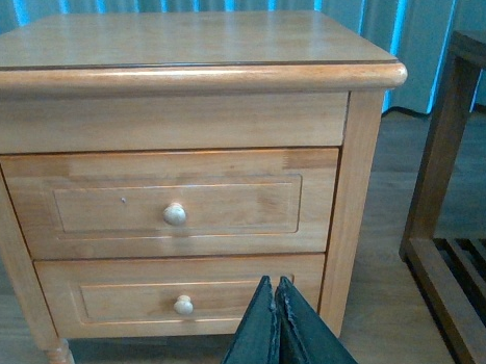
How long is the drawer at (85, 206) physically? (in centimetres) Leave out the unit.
36.3
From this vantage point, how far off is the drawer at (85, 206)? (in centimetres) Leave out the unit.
47.3
